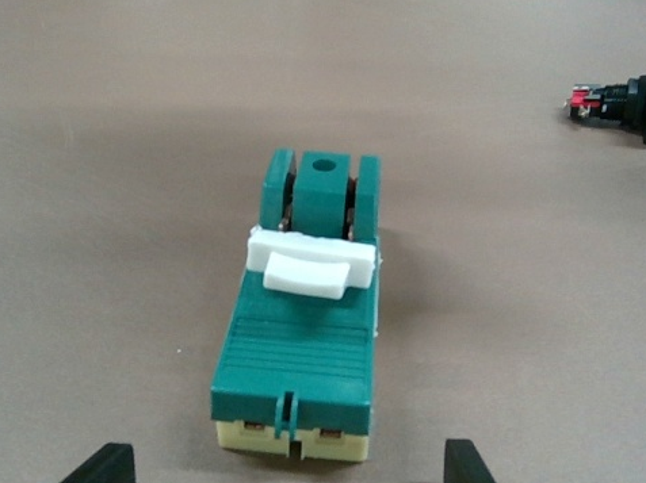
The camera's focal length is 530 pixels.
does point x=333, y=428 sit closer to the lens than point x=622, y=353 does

yes

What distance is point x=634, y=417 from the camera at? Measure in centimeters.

16.7 cm

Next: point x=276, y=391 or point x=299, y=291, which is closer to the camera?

point x=276, y=391

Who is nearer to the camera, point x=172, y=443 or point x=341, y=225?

point x=172, y=443

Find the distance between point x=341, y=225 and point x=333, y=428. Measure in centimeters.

7.2 cm

